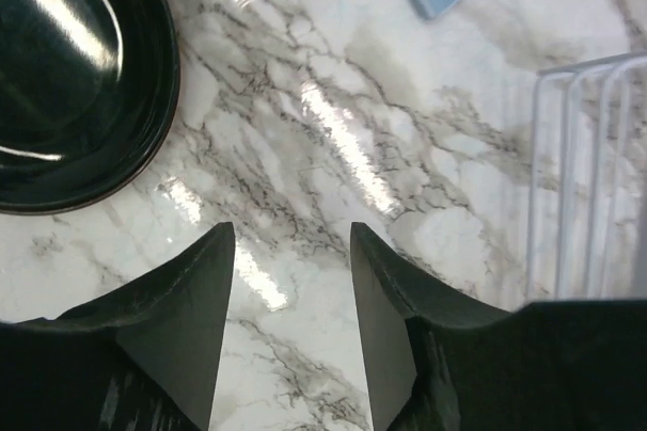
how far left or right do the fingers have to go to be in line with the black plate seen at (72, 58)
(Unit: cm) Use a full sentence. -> Centering the tool tip on the black plate seen at (72, 58) calls for a sideways translation of 10.7 cm to the left.
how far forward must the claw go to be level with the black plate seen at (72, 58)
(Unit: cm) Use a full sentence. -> Counting only the direction the gripper points, the black plate seen at (72, 58) is ahead of the jaw tips by 9.3 cm.
